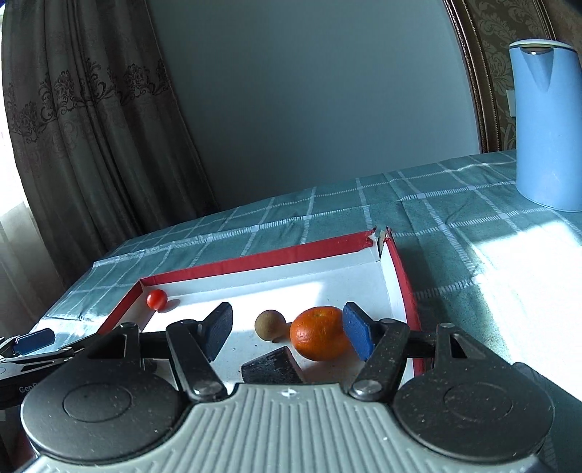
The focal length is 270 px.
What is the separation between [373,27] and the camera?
692 mm

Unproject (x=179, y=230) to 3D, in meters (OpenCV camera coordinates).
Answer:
(-0.252, -0.029, 0.601)

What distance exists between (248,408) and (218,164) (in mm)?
1305

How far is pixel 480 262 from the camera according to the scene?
212 mm

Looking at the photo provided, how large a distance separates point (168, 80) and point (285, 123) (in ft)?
2.186

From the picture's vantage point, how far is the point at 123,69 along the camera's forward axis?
2.865 ft

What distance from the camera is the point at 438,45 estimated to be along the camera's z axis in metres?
0.627

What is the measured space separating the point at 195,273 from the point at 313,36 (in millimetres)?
952

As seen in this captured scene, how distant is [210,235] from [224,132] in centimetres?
84.3

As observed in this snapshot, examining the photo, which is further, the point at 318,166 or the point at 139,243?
the point at 318,166

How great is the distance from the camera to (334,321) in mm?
181

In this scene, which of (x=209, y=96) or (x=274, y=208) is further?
(x=209, y=96)

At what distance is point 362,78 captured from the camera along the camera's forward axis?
2.683 ft

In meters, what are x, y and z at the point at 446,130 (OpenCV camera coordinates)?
(0.561, -0.395, 0.784)

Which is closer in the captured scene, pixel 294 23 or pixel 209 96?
pixel 294 23

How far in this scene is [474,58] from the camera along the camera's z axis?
530 millimetres

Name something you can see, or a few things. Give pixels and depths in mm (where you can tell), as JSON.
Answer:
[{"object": "tomato", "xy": [156, 298], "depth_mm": 308}, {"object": "orange", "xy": [320, 333], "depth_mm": 175}, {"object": "blue kettle", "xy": [549, 123]}, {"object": "longan", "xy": [270, 324], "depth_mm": 215}]

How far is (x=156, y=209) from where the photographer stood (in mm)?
1009
